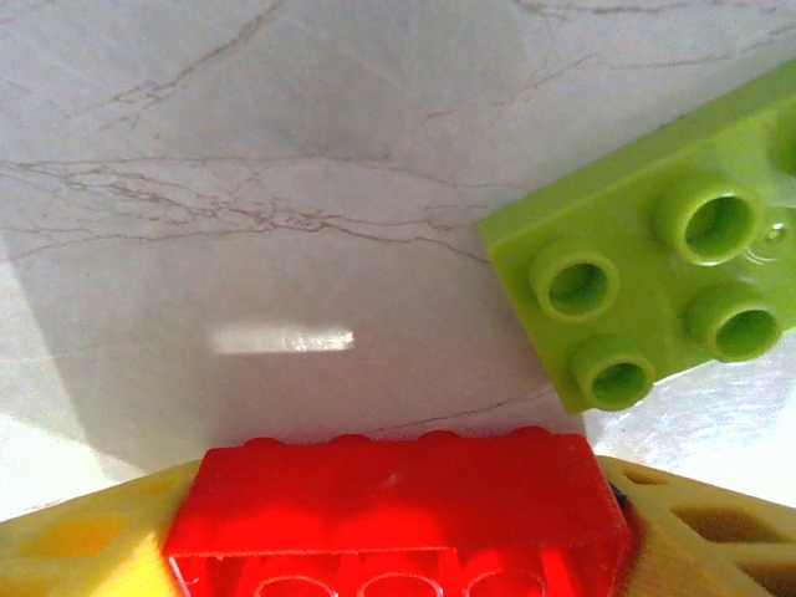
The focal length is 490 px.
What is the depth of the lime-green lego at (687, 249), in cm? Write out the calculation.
Actual size ≈ 3.1 cm
Edges: (633, 143), (744, 360)
Size in pixels = √((744 − 633)² + (360 − 143)²) = 244 px
Depth = focal length × actual size / size in pixels = 490 × 3.1 / 244 = 6.2 cm
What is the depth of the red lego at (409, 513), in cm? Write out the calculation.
Actual size ≈ 6.4 cm
Edges: (179, 513), (621, 513)
Size in pixels = 621 − 179 = 442 px
Depth = focal length × actual size / size in pixels = 490 × 6.4 / 442 = 7.1 cm
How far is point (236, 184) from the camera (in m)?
0.07
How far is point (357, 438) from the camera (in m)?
0.09
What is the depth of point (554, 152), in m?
0.06
